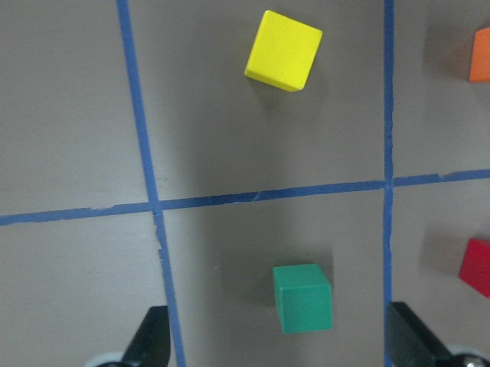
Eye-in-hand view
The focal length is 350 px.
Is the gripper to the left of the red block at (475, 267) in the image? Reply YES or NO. YES.
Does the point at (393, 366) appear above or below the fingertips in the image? Below.
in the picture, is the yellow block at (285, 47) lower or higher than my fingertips Higher.
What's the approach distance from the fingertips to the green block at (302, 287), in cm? 17.2
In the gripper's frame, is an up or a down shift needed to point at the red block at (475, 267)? down
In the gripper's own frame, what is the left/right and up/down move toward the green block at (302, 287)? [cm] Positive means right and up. [3.8, -6.0]
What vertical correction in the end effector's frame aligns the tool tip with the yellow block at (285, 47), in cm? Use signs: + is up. 15.4
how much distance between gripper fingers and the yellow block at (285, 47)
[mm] 213
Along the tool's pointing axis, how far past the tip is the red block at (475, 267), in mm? 220
